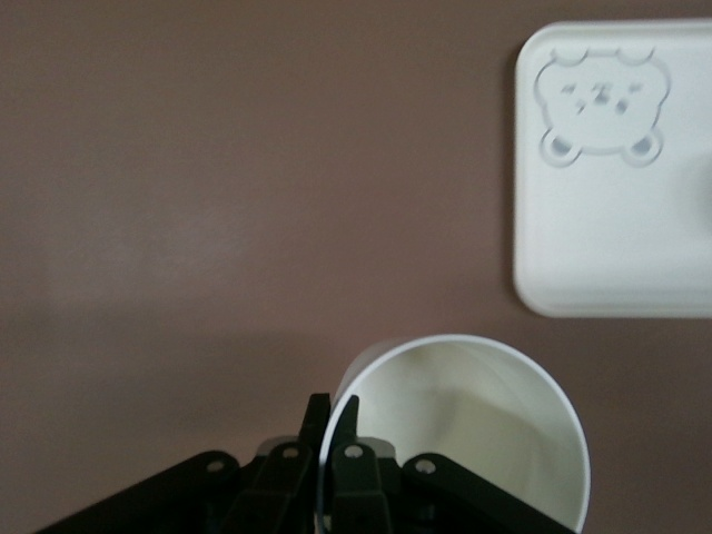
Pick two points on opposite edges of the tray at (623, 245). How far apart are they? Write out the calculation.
Actual size: about 22.5 cm
Opposite edges: (612, 22), (612, 317)
Size in pixels = 317 - 22 = 295 px
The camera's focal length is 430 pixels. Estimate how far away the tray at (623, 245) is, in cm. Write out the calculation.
Depth = focal length * actual size / size in pixels = 430 * 22.5 / 295 = 32.8 cm
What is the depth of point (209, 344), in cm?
35.2
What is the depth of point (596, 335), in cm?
34.0
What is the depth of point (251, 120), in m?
0.346
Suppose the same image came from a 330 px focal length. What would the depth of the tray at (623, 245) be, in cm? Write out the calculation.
Depth = focal length * actual size / size in pixels = 330 * 22.5 / 295 = 25.2 cm
